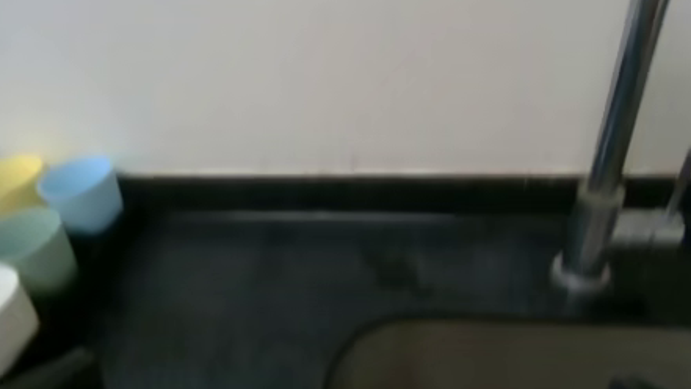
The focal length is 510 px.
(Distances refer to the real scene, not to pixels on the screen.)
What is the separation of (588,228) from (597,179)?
0.045 m

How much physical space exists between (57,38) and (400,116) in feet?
1.223

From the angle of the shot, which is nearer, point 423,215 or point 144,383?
point 144,383

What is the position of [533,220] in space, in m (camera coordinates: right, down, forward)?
(0.209, 0.029, 0.562)

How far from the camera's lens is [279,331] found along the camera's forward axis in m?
0.460

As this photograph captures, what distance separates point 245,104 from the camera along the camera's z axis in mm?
567

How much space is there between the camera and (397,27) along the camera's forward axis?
0.501 metres

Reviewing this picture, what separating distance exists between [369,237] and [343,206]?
5.5 centimetres

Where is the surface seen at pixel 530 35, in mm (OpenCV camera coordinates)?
(177, -152, 490)

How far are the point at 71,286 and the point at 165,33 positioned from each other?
0.886 feet

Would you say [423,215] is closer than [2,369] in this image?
No

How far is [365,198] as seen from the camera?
0.586 m

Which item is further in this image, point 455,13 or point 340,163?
point 340,163

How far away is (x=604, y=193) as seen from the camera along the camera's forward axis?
0.446m

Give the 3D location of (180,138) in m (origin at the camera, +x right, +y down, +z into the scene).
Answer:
(-0.192, -0.064, 0.602)

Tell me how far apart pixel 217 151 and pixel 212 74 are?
0.095 metres

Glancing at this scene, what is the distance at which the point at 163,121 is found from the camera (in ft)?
1.939

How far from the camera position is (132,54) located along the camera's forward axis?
549 millimetres

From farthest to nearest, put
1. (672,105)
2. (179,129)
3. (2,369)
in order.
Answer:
1. (179,129)
2. (672,105)
3. (2,369)

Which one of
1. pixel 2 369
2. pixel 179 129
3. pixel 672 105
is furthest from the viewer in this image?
pixel 179 129

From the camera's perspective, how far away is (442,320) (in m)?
0.466

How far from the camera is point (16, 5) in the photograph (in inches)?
20.93

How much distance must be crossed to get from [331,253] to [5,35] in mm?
417
